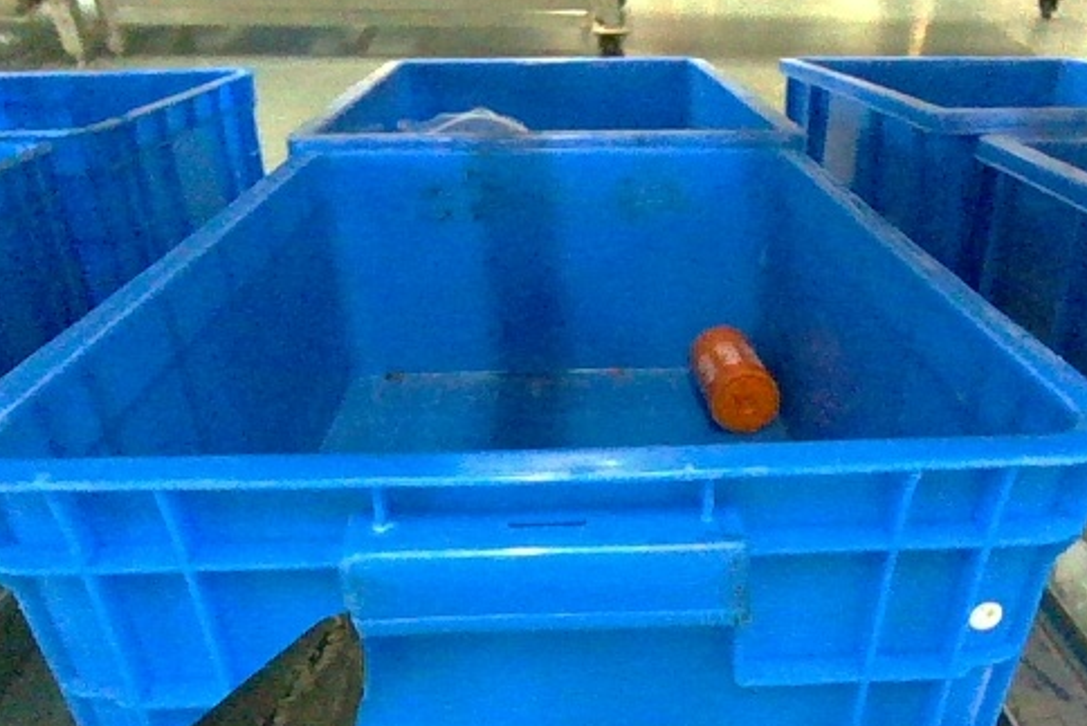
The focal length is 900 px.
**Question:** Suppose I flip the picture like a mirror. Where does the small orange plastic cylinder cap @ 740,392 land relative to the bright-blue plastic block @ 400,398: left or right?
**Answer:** left

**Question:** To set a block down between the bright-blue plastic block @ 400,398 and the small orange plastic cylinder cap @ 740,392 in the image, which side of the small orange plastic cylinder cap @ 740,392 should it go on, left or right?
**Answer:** left

